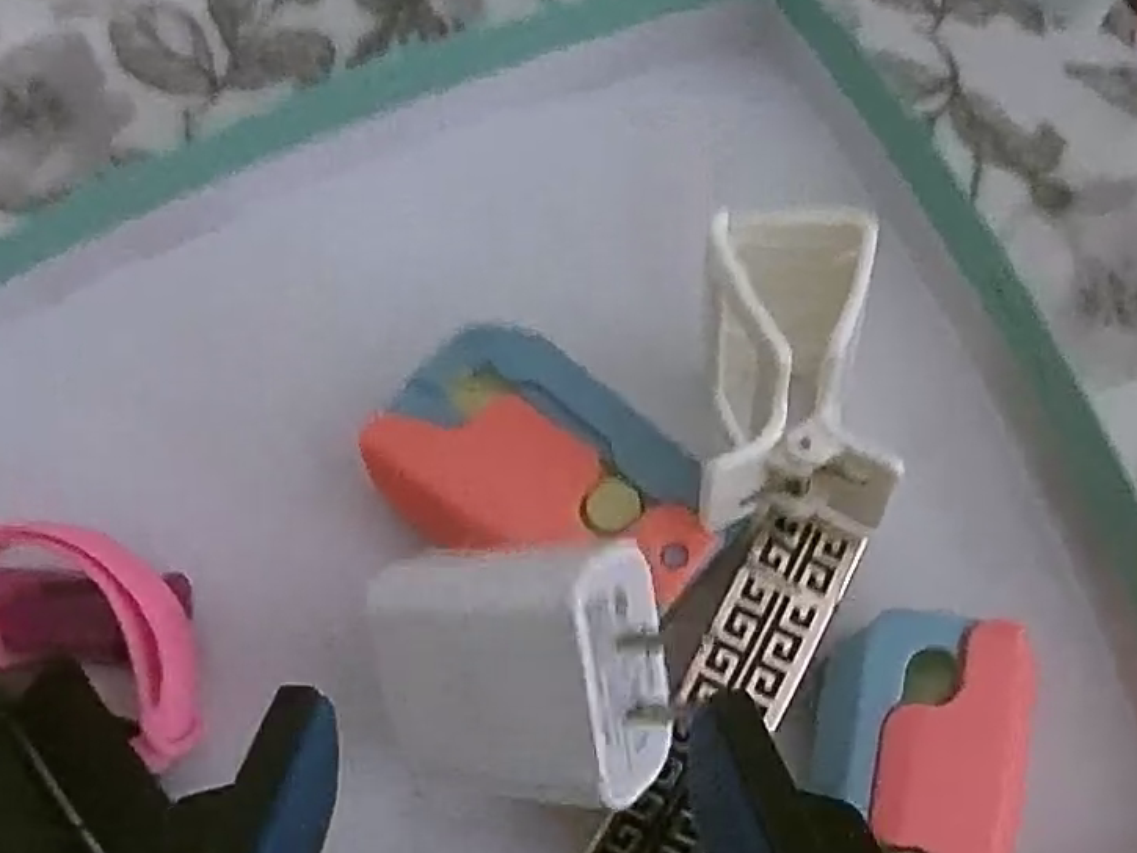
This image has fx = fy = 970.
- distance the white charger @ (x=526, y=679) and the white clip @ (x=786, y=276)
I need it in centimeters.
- approximately 8 cm
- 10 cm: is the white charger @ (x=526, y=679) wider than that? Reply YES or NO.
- NO
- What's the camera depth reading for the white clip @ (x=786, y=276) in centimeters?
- approximately 16 cm
